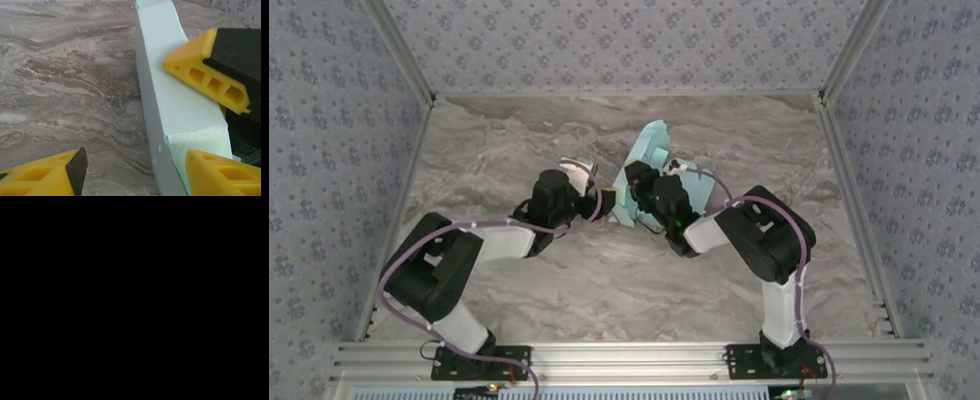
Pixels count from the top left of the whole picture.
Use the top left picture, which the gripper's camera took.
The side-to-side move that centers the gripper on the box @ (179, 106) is 3.1 cm to the right.
